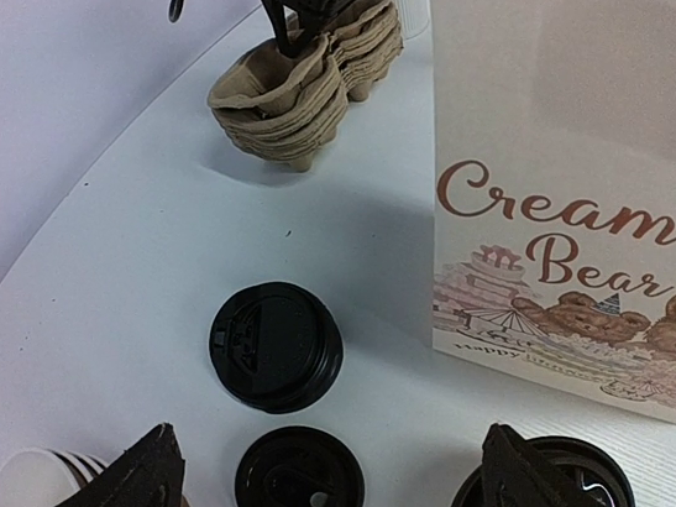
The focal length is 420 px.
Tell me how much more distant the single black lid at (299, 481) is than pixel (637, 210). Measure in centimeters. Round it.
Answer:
15 cm
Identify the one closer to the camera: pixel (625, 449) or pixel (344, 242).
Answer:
pixel (625, 449)
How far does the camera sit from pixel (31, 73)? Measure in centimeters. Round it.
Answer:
38 cm
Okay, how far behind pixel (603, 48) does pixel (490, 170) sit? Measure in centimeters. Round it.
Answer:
5 cm
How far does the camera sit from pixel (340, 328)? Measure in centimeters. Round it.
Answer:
31 cm
